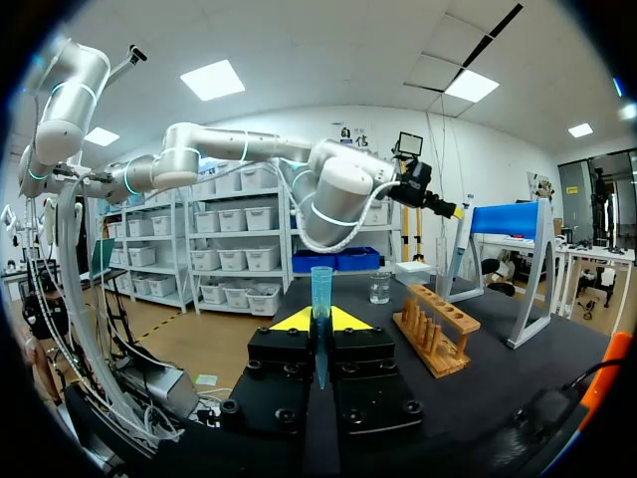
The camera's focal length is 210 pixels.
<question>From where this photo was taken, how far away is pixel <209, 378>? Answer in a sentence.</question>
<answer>The distance between the lens and pixel <209, 378> is 101.4 centimetres.</answer>
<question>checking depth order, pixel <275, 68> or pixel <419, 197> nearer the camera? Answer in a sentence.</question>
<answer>Of pixel <419, 197> and pixel <275, 68>, the one nearer the lens is pixel <419, 197>.</answer>
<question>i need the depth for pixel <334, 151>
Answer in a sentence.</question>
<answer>The range from the camera to pixel <334, 151> is 46.8 centimetres.</answer>
